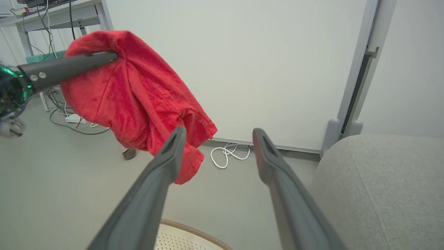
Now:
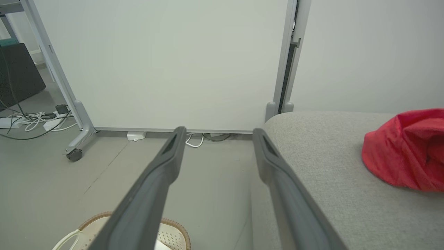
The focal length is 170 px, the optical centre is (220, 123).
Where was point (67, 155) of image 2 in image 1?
[123, 153]
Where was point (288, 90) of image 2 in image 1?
[357, 106]
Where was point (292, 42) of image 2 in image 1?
[367, 51]
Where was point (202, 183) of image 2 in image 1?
[248, 201]
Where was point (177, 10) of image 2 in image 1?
[238, 19]
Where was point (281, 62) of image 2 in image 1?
[351, 73]
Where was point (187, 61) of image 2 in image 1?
[242, 71]
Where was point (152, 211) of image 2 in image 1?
on the gripper
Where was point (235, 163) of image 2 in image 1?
hidden
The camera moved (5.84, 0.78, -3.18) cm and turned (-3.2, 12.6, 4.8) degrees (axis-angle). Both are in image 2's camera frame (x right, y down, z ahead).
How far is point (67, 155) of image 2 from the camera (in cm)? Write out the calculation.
Match in image 1: (123, 153)
Lens distortion: too large to triangulate
Estimated depth ≈ 78.1 cm
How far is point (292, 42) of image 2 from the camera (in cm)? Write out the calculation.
Match in image 1: (367, 51)
Lens distortion: too large to triangulate
Estimated depth ≈ 62.7 cm
